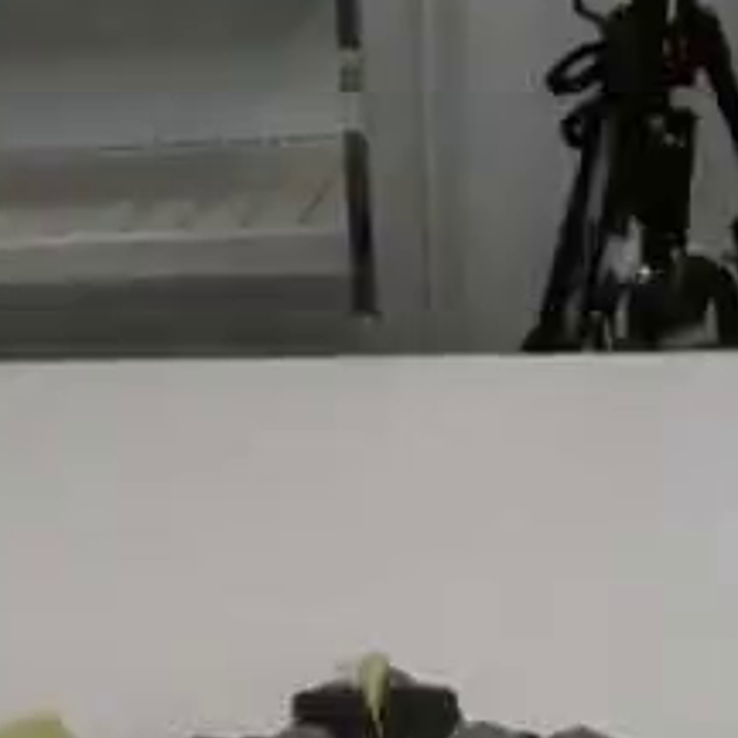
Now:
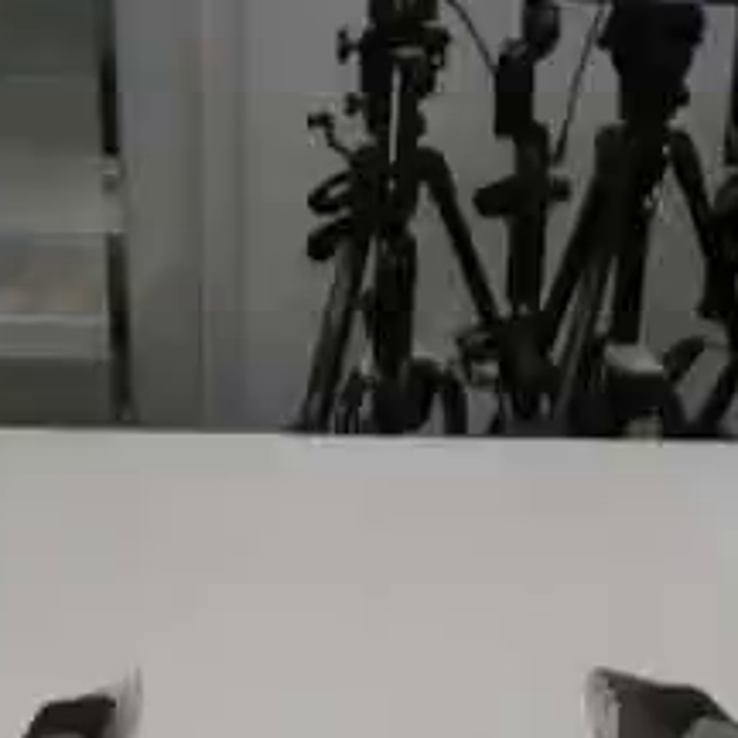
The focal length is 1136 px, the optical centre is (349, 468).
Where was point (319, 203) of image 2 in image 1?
[559, 81]
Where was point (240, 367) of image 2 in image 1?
[465, 275]
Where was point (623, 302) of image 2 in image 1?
out of view
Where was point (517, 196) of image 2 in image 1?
out of view
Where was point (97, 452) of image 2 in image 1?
[387, 386]
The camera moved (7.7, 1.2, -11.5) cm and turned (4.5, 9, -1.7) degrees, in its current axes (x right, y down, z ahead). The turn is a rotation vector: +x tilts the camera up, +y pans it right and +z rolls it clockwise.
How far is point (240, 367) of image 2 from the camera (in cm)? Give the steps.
In image 1: (465, 275)
Lens distortion: small
Without the rotation = (465, 275) rotated by (-4.5, -9, 1.7) degrees = (290, 367)
Disparity in x = 290 - 240 = 50 px
Pixels from centre = 290 - 349 = -59 px
Depth = (focal length * move right - pixels from centre * move ahead) / disparity = (1136 * 7.7 - (-59) * (-11.5)) / 50 = (8747.2 - 678.5) / 50 = 8068.7 / 50 = 161.4 cm
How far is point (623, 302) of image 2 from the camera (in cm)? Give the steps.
In image 1: out of view, so can't triangulate
Depth by eye ≈ 126.5 cm
